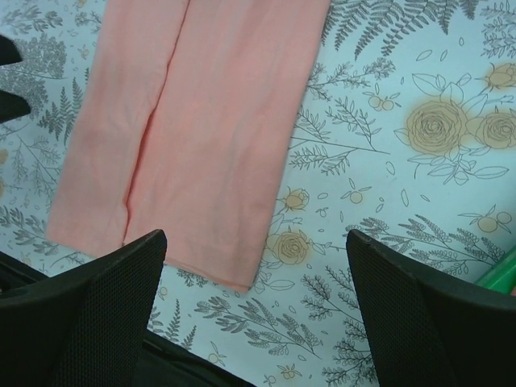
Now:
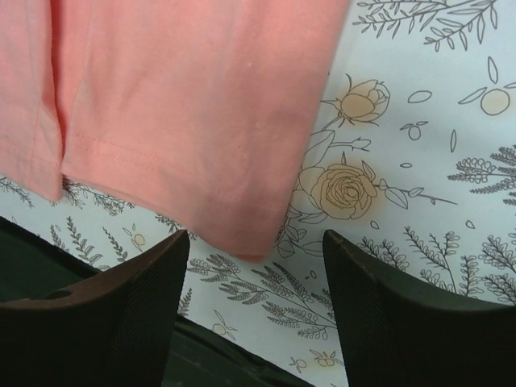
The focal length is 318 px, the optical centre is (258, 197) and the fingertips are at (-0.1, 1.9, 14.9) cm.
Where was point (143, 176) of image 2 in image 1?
[175, 243]
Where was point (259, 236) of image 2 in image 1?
[243, 272]
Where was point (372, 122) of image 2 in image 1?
[302, 209]
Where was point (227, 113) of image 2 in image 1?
[228, 204]
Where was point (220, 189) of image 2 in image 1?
[222, 244]
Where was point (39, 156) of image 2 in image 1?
[109, 235]
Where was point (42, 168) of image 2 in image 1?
[109, 242]
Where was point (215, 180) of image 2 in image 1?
[220, 239]
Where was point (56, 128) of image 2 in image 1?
[125, 217]
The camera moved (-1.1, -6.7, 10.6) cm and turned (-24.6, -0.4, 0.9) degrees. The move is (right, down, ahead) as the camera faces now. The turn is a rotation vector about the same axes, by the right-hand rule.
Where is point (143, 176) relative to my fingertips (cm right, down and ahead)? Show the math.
In image 1: (175, 243)
Lens distortion: small
Without the rotation = (175, 243) rotated by (24.6, 0.4, -0.9) degrees = (175, 105)
Parallax in y = 105 - 176 = -71 px
Pixels from centre = 105 - 197 = -92 px
Depth = (focal length * move down - pixels from centre * move ahead) / parallax = (318 * (-6.7) - (-92) * 10.6) / (-71) = (-2130.6 - (-975.2)) / (-71) = -1155.4 / (-71) = 16.3 cm
Right of the camera = (x - centre x) * depth / focal length = (143 - 258) * 16.3 / 318 = -5.9 cm
Down from the camera = (y - centre y) * depth / focal length = (176 - 197) * 16.3 / 318 = -1.1 cm
From the fingertips = (right, down, depth) - fingertips = (-5.9, -1.1, 16.3) - (-0.1, 1.9, 14.9) = (-5.8, -3.0, 1.4) cm
Between the fingers? no
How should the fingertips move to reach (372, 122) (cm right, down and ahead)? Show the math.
In image 1: (302, 209)
Lens distortion: small
Without the rotation = (302, 209) rotated by (24.6, 0.4, -0.9) degrees = (307, 65)
Parallax in x = 307 - 372 = -65 px
Pixels from centre = 307 - 258 = 49 px
Depth = (focal length * move right - pixels from centre * move ahead) / parallax = (318 * (-1.1) - 49 * 10.6) / (-65) = (-349.8 - 519.4) / (-65) = -869.2 / (-65) = 13.4 cm
Right of the camera = (x - centre x) * depth / focal length = (372 - 258) * 13.4 / 318 = 4.8 cm
Down from the camera = (y - centre y) * depth / focal length = (122 - 197) * 13.4 / 318 = -3.2 cm
From the fingertips = (right, down, depth) - fingertips = (4.8, -3.2, 13.4) - (-0.1, 1.9, 14.9) = (4.9, -5.1, -1.5) cm
Between the fingers? no
